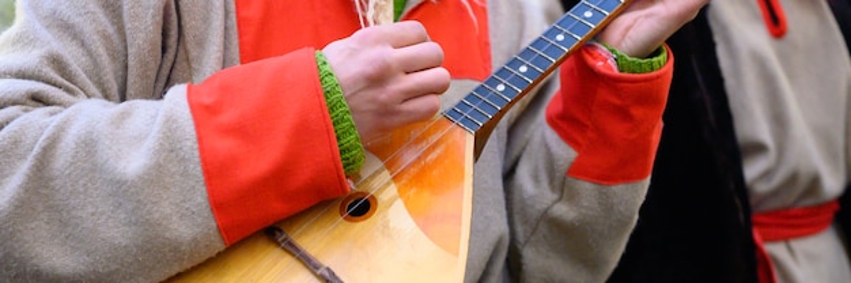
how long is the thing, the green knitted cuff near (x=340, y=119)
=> I make the green knitted cuff near (x=340, y=119) about 0.12 meters.
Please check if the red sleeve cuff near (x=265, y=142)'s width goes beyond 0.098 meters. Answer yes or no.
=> yes
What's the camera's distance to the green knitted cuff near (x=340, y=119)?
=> 1.27 meters.
